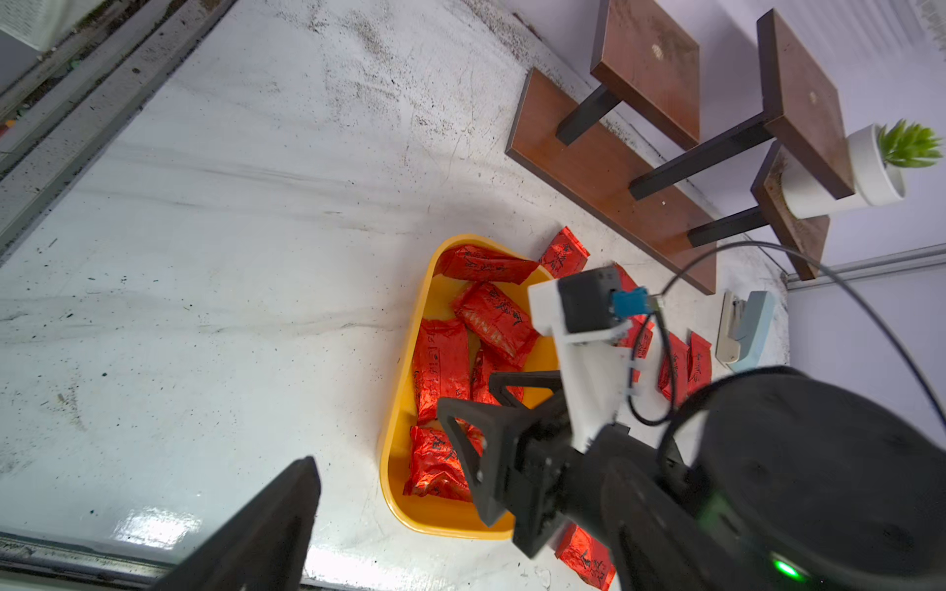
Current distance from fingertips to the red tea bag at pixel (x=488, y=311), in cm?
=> About 26.8 cm
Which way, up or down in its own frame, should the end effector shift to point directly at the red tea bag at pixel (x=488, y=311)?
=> Down
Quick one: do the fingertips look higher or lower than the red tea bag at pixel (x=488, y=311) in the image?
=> Lower
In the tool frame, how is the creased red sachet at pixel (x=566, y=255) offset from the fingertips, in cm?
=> Right by 13.5 cm / down by 7.0 cm / forward by 35.0 cm
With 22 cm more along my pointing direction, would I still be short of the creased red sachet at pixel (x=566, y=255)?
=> Yes
